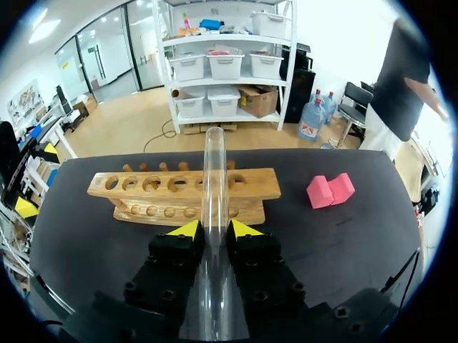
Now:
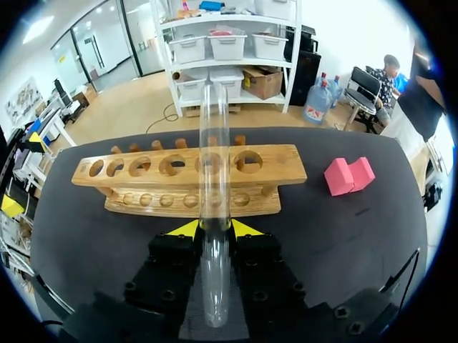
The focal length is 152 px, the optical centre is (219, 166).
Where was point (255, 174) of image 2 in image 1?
[240, 191]
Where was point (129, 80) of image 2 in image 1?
[129, 93]
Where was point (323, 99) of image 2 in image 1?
[317, 116]
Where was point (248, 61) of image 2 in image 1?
[245, 80]
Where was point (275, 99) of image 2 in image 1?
[270, 117]
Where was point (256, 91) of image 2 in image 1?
[252, 109]
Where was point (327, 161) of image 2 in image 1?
[310, 179]
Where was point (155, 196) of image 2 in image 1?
[160, 208]
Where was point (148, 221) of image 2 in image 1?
[152, 229]
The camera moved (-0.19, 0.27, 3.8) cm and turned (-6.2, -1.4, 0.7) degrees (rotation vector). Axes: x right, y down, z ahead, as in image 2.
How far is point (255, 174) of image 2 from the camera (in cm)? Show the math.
Match in image 1: (240, 191)
Lens distortion: small
Corrected for the turn = (240, 191) rotated by (6.2, 1.4, -0.7) degrees = (244, 174)
Parallax in x = 244 - 255 = -11 px
Pixels from centre = 244 - 219 = 25 px
Depth = (focal length * move right - pixels from centre * move ahead) / parallax = (152 * (-0.19) - 25 * 3.8) / (-11) = (-28.88 - 95) / (-11) = -123.88 / (-11) = 11.3 cm
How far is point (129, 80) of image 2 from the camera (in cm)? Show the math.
Match in image 1: (129, 93)
Lens distortion: too large to triangulate
Depth ≈ 259.8 cm
